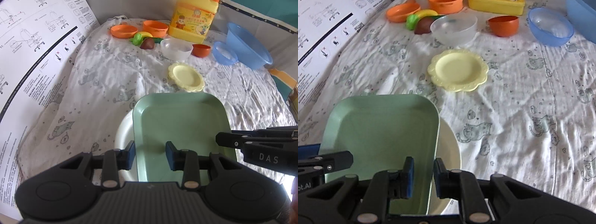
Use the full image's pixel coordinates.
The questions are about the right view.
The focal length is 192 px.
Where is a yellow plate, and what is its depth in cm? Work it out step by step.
Position in the image: (458, 69)
Endpoints: (427, 70), (488, 70)
Span in pixels = 488 − 427 = 61 px
Real span ≈ 10.1 cm
Distance from the camera = focal length × real span ÷ span in pixels = 192 × 10.1 ÷ 61 = 31.8 cm
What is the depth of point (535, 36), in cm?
32.0
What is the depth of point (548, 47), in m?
0.311
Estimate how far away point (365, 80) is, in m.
0.352
